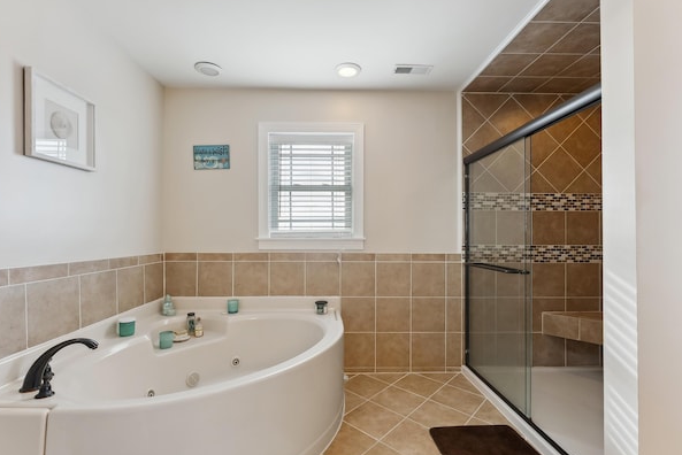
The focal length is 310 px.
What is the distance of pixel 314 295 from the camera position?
2515 mm

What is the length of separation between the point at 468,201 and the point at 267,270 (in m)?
1.74

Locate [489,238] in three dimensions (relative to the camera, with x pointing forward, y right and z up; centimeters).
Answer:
(230, 108, -8)

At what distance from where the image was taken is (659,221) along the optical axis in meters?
1.06

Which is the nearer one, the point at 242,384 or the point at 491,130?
the point at 242,384

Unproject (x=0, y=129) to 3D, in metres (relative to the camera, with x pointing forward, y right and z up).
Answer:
(1.20, -1.36, 0.39)

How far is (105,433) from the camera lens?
1.02 metres

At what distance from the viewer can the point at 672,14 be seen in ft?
3.50

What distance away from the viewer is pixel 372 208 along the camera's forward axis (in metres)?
2.58

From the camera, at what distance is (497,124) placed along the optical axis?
8.53ft

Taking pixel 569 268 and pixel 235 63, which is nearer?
pixel 235 63

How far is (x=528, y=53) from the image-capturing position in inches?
81.2

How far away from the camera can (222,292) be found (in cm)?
247

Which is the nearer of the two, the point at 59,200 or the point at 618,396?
the point at 618,396

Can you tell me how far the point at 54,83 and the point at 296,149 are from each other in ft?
4.96

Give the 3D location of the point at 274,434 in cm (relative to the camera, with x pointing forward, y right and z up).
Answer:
(133, -29, -91)

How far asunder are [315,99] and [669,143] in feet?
6.98

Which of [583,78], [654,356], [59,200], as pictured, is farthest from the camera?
[583,78]

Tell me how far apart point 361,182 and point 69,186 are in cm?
187

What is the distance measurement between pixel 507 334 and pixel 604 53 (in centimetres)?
164

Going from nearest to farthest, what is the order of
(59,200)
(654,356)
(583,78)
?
1. (654,356)
2. (59,200)
3. (583,78)

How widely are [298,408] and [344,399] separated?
0.73 m

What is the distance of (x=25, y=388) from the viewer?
1.14 m
